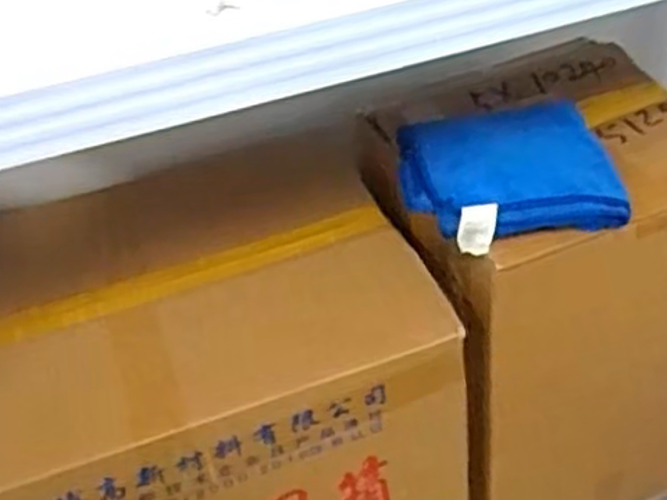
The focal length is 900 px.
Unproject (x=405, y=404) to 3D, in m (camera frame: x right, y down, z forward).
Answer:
(0.065, 0.142, 0.817)

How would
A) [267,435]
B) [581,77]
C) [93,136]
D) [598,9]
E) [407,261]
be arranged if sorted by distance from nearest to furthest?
[93,136] < [598,9] < [267,435] < [407,261] < [581,77]

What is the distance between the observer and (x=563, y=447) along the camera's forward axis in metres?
0.994

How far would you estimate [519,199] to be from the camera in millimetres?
760

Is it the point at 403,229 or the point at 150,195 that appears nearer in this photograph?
the point at 403,229

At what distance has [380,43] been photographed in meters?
0.589

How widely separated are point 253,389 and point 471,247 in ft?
0.724

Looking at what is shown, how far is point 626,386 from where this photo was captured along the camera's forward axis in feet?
3.182

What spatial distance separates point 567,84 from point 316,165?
0.293m

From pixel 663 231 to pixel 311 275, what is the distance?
0.333m

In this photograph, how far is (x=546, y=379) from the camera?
913 millimetres

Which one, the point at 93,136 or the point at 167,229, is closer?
the point at 93,136

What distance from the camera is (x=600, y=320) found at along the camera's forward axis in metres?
0.885

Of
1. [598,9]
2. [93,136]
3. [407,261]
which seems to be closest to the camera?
[93,136]

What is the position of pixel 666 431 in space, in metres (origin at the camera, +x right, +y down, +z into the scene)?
(0.392, 0.214, 1.038)

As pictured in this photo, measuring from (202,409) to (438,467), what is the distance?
274mm

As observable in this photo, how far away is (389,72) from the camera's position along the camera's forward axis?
1.995 ft

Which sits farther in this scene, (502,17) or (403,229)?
(403,229)

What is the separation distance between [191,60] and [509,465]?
0.607m

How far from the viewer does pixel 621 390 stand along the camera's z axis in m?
0.972

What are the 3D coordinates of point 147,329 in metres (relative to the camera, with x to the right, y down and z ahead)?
(-0.172, 0.074, 0.844)

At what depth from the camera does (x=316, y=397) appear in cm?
77.0

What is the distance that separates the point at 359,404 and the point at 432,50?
33.5cm
